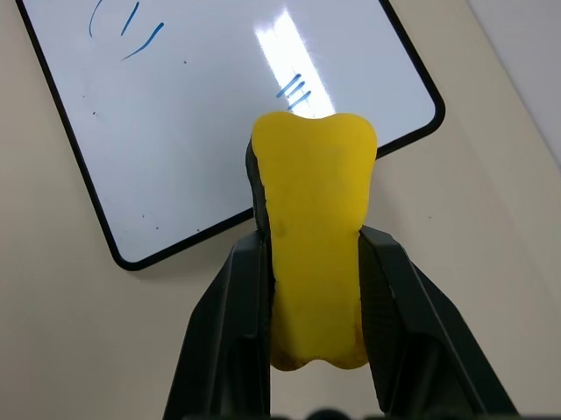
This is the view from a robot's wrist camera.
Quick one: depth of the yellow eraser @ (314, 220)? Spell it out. Nine centimetres.
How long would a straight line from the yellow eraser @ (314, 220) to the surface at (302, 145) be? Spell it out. Two centimetres.
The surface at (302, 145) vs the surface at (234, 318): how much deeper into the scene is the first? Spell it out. Three centimetres.
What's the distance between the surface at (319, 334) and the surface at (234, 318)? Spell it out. Three centimetres.
